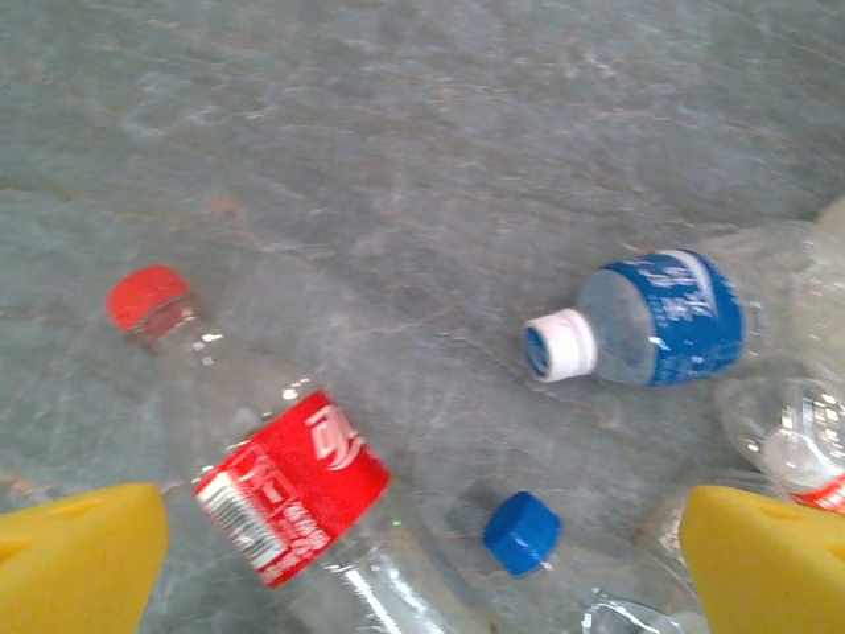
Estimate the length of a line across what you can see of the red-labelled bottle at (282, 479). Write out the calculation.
True size: about 5.8 cm
Opposite edges: (222, 530), (350, 424)
Apparent size = sqrt((350 - 222)^2 + (530 - 424)^2) = 166 px
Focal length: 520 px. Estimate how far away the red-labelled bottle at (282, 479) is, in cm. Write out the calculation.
Distance from the camera = focal length * true size / apparent size = 520 * 5.8 / 166 = 18.2 cm
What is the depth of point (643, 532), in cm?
25.9
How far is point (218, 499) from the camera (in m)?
0.178
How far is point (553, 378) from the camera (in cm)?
23.1
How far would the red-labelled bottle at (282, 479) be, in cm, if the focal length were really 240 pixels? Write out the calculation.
Distance from the camera = focal length * true size / apparent size = 240 * 5.8 / 166 = 8.4 cm
